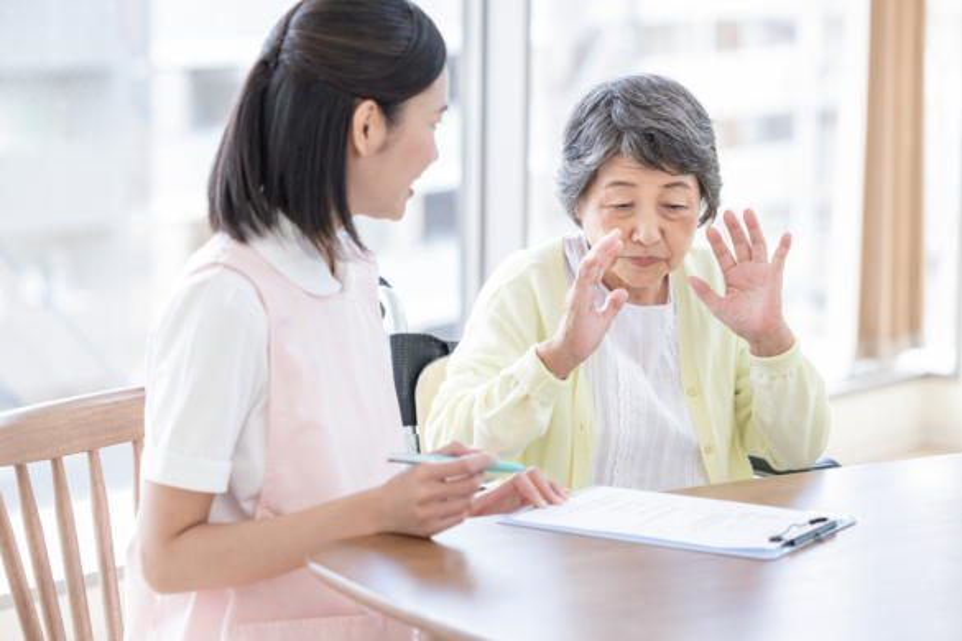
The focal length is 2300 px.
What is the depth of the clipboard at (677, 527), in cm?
241.4
